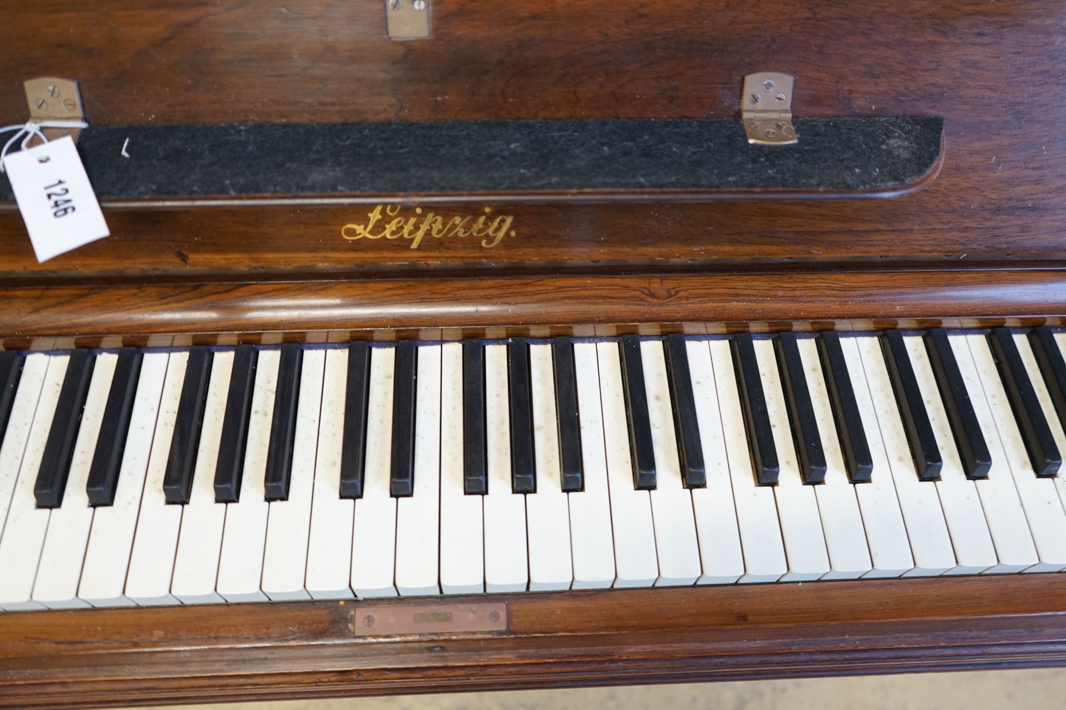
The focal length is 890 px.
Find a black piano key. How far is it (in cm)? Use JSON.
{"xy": [355, 420], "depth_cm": 49.4}
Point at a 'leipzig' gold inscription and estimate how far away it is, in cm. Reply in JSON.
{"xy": [430, 226], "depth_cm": 48.3}
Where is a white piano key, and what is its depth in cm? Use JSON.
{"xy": [253, 495], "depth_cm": 48.4}
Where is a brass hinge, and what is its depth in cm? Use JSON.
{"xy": [768, 109], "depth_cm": 47.6}
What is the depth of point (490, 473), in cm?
49.2
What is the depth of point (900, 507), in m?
0.49
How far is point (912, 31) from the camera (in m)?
0.47
